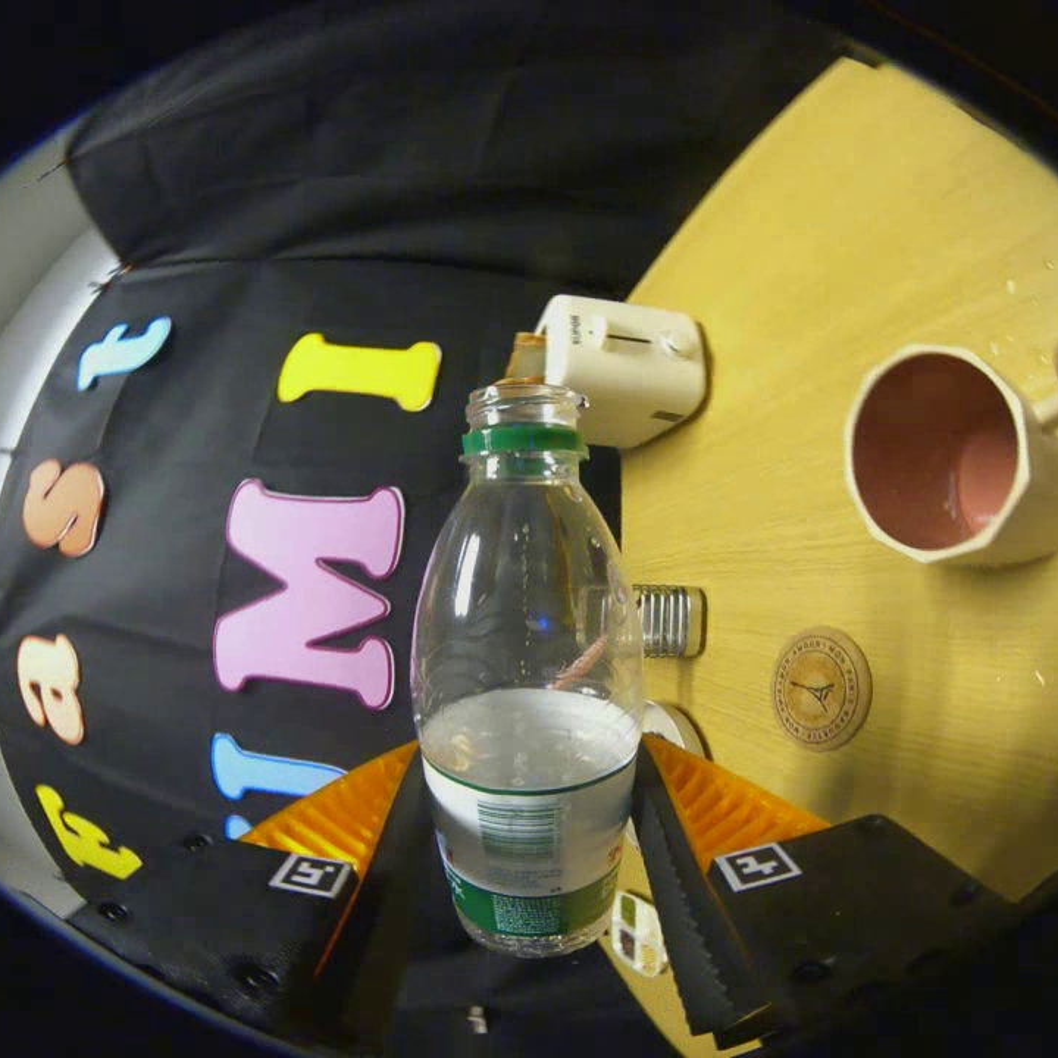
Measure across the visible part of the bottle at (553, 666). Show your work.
Real span: about 5.6 cm
Edge pixels: (411, 672), (640, 663)
Span in pixels = sqrt((640 - 411)^2 + (672 - 663)^2) = 229 px
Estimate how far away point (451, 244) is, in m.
0.824
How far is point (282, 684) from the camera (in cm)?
58.5
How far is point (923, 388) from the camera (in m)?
0.131
